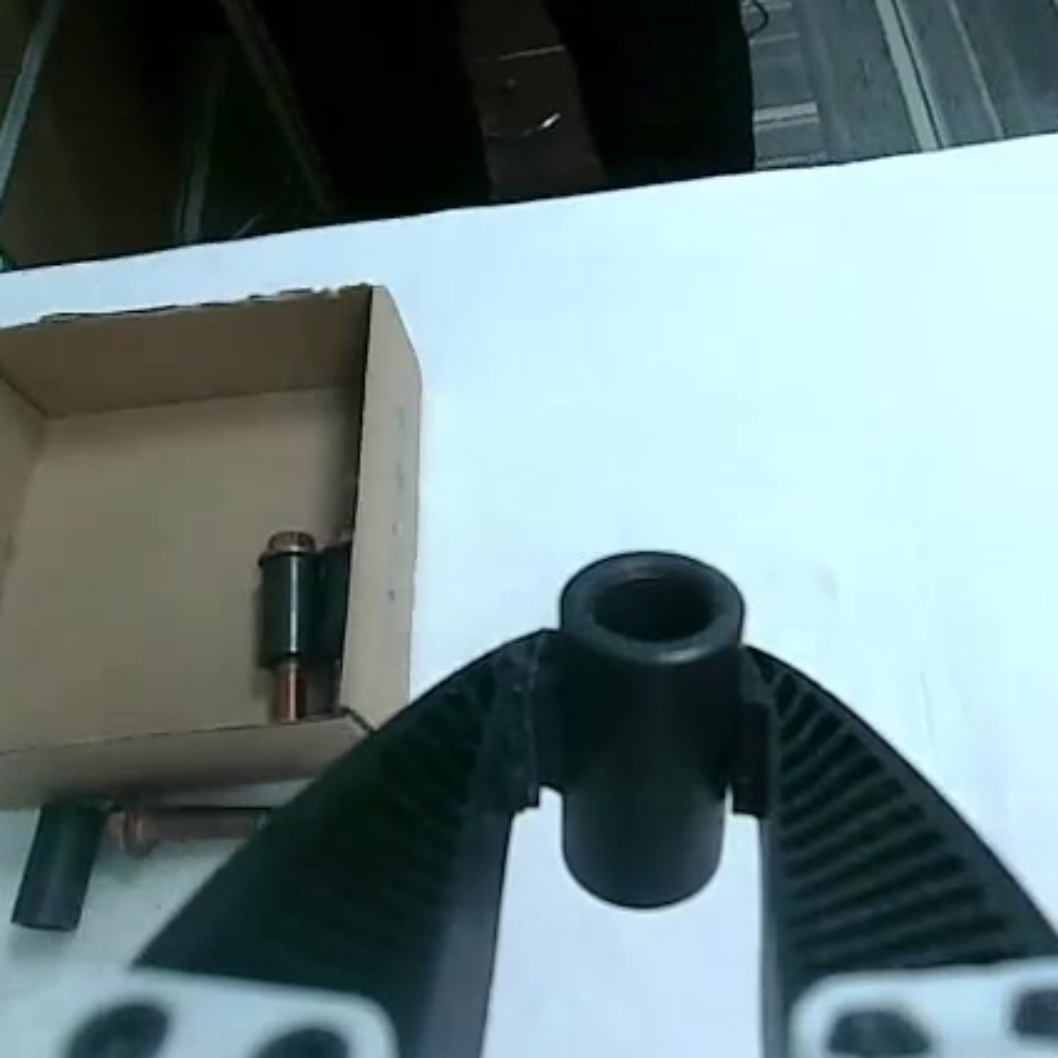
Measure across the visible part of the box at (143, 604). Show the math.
True size ≈ 16.2 cm
Edge pixels: (114, 314), (163, 788)
Apparent size = sqrt((163 - 114)^2 + (788 - 314)^2) = 477 px
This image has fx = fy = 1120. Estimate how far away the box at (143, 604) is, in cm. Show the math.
Depth = focal length * true size / apparent size = 1120 * 16.2 / 477 = 38.0 cm
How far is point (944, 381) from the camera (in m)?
0.396
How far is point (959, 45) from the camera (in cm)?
139.0
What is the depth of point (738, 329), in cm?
41.5
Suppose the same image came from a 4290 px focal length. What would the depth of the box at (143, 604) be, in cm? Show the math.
Depth = focal length * true size / apparent size = 4290 * 16.2 / 477 = 145.7 cm
